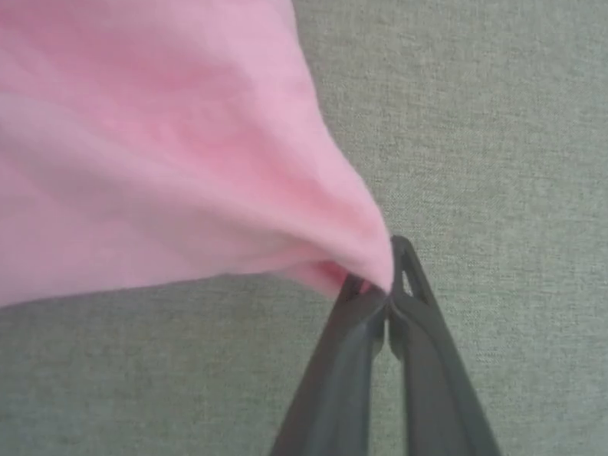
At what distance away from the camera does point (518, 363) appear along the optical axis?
0.139m

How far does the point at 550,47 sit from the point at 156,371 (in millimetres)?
199

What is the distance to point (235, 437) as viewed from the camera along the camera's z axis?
125mm

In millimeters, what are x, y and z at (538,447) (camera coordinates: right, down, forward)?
(91, 87, 137)

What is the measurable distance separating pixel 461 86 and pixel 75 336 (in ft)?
0.531

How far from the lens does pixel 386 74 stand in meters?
0.143

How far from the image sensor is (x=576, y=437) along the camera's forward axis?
5.44 inches

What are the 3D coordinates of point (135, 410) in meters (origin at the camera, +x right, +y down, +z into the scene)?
(-0.051, 0.056, 0.129)

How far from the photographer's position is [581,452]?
5.41 inches

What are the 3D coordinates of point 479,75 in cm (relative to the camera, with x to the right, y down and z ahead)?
(7.2, -6.3, 14.3)

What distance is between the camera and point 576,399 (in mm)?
140

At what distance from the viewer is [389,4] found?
0.145 metres

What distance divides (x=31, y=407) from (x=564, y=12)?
25.2cm

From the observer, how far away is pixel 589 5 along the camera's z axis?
15.0 centimetres

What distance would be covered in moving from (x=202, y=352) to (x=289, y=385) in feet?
0.098

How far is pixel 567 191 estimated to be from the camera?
14.1cm

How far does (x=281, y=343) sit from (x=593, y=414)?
13.2 centimetres

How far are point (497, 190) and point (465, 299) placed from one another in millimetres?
45
